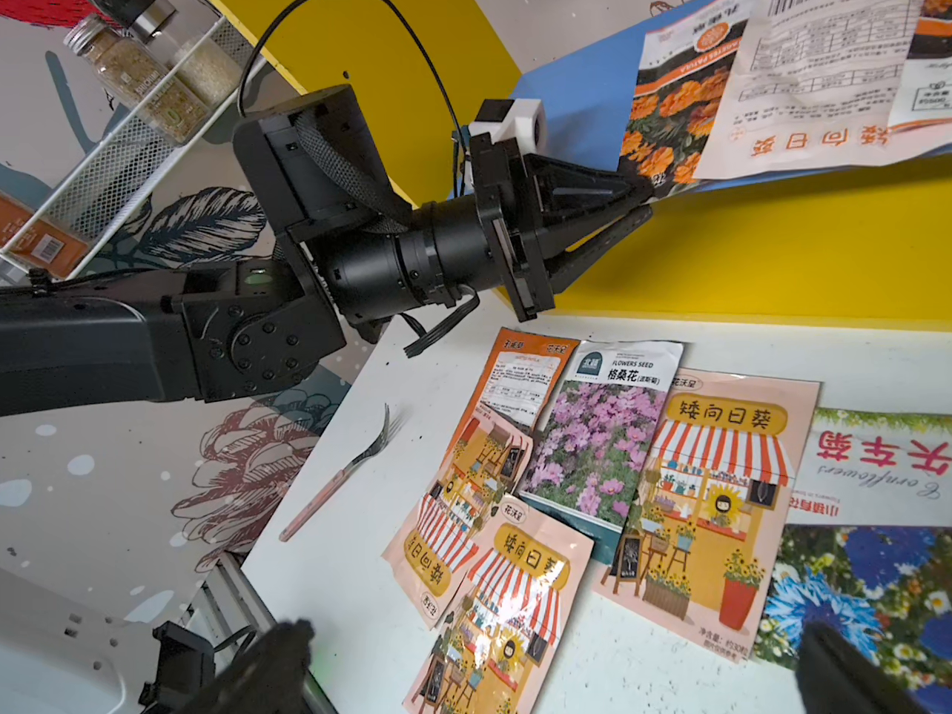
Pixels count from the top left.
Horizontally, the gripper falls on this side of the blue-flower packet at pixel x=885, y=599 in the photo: left
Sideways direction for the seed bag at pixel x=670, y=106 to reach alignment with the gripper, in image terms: left.
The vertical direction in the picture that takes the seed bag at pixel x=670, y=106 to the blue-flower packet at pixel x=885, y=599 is down.
